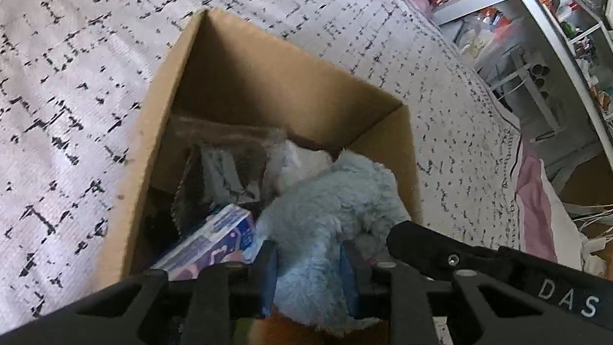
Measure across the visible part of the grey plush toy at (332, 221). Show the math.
Real span ≈ 8.2 cm
Edges: (299, 323), (355, 153)
Span in the image = √((355 − 299)² + (323 − 153)²) = 179 px
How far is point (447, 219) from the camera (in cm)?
39.8
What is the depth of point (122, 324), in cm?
6.4
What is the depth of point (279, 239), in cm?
14.9
